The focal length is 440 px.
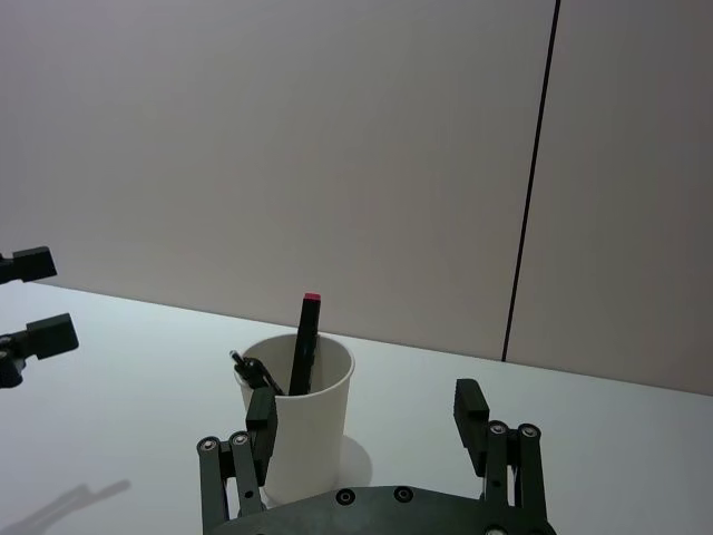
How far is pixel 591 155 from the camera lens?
1.417 ft

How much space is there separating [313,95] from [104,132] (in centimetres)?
30.5

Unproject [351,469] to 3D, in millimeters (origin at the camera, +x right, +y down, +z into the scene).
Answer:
(-2, 175, 380)

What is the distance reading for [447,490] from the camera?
1.184 feet

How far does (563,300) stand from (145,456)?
1.486 ft

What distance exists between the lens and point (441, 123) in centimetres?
46.5

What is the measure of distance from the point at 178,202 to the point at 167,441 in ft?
1.056

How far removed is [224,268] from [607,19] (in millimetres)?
515

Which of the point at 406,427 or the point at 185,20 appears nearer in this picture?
the point at 406,427

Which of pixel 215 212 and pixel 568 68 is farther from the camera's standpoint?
pixel 215 212

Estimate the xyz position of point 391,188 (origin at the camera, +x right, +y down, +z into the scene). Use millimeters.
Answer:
(44, -91, 506)

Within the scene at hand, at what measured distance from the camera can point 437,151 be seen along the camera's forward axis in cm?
47.7

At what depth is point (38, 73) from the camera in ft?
1.897

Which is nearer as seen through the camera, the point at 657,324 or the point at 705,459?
the point at 705,459

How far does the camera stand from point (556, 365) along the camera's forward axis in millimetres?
520

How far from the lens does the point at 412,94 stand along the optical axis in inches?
18.25

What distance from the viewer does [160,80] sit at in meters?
0.537

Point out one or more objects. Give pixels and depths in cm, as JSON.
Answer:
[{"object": "cup", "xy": [308, 436], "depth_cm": 30.6}]
